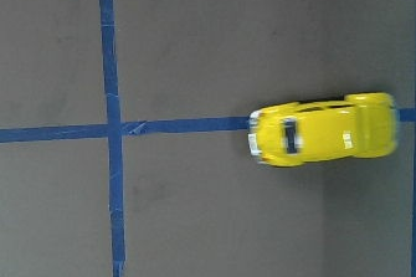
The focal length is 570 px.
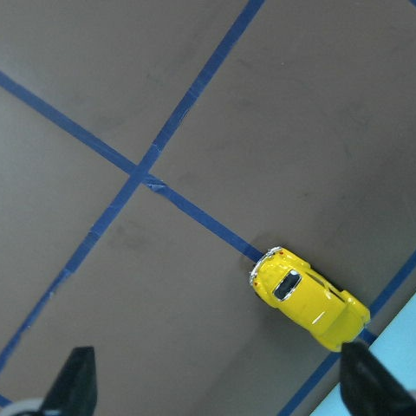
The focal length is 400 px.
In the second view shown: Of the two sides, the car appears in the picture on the right.
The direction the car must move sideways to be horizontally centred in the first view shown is left.
